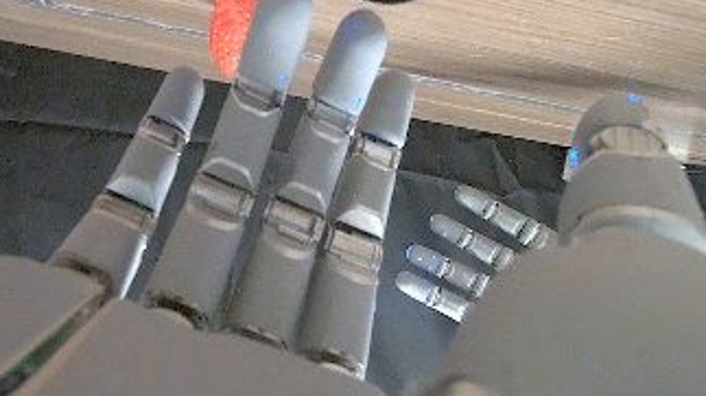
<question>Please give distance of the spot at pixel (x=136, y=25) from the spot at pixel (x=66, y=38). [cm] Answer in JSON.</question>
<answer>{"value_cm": 16.3}</answer>
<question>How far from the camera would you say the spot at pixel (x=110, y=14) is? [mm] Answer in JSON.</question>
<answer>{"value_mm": 351}</answer>
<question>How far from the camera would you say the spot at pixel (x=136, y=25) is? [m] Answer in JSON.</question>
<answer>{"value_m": 0.373}</answer>
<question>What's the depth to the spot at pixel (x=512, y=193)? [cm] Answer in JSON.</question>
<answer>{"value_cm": 83.1}</answer>
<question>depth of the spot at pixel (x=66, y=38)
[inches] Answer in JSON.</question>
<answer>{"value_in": 18.7}</answer>
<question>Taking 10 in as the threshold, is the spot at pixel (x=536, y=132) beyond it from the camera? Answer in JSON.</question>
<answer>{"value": true}</answer>
